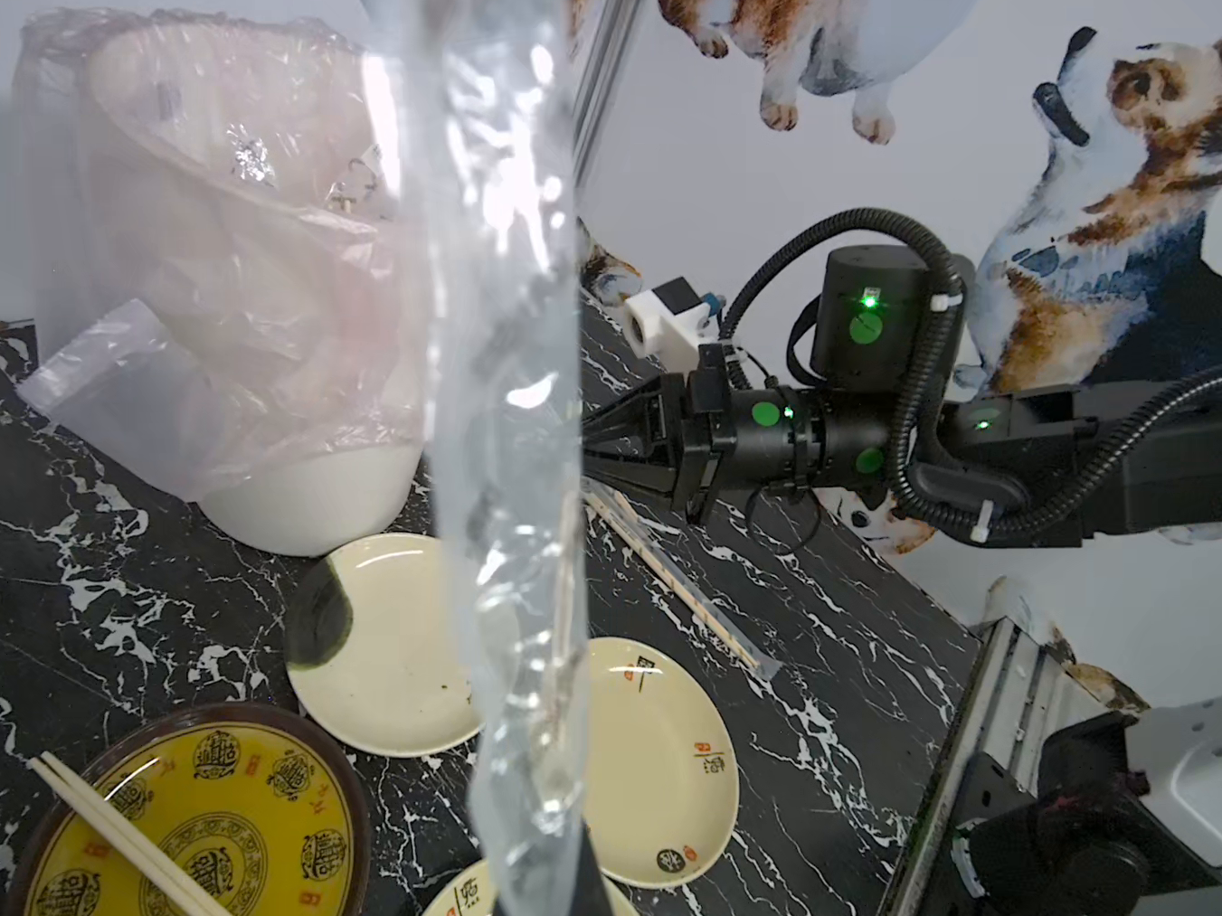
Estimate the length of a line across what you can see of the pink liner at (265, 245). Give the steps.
Physical size ≈ 16.3 cm
Edge pixels: (30, 261), (398, 237)
Apparent size = √((398 - 30)² + (261 - 237)²) = 369 px
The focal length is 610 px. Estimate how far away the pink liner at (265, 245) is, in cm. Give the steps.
Distance from the camera = focal length × physical size / apparent size = 610 × 16.3 / 369 = 26.9 cm
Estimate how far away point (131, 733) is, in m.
0.31
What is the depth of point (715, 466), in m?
0.33
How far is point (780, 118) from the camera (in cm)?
64.6
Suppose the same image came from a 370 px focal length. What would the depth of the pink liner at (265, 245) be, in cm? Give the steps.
Distance from the camera = focal length × physical size / apparent size = 370 × 16.3 / 369 = 16.3 cm
